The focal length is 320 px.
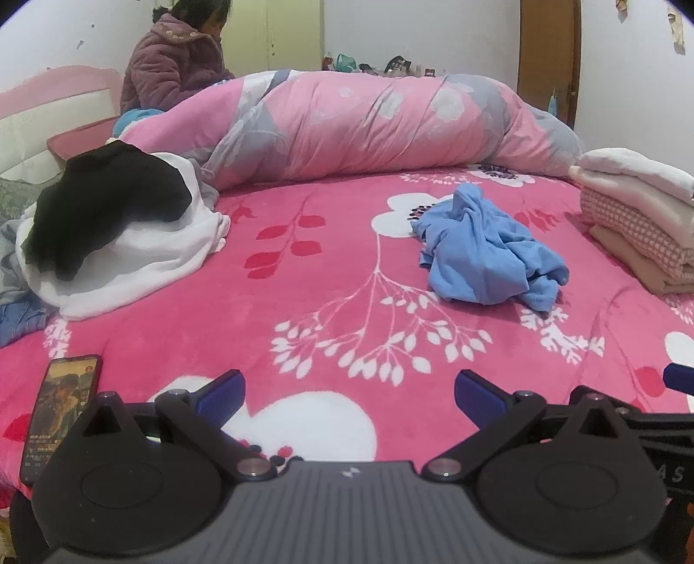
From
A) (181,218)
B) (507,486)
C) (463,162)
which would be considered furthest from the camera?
(463,162)

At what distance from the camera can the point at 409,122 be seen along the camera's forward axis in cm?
66.8

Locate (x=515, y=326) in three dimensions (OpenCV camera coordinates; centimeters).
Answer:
(17.8, 3.0, 31.3)

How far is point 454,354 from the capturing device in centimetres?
28.7

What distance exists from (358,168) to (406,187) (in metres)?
0.125

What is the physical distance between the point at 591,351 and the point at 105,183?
0.645 m

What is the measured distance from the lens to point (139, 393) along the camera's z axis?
0.243m

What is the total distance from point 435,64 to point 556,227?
7.616ft

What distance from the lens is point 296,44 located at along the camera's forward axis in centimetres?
167.1

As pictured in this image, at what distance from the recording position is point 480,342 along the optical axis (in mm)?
297

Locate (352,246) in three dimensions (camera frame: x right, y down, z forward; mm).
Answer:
(6, -75, 471)

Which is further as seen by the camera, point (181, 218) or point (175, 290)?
point (181, 218)

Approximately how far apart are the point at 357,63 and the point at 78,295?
2.530 meters

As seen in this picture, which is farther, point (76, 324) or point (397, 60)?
point (397, 60)

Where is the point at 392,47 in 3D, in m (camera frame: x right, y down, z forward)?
(0.345, -1.976, 1.977)

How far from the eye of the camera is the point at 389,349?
11.62 inches

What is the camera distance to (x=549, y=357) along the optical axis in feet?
0.901

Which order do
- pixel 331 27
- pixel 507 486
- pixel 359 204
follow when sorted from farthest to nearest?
pixel 331 27 > pixel 359 204 > pixel 507 486

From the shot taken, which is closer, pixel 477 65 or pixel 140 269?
pixel 140 269

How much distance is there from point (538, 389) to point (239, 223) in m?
0.518

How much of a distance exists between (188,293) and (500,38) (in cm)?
302.1

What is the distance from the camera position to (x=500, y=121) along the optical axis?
2.427 ft

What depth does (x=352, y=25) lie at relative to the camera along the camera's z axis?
1863 millimetres
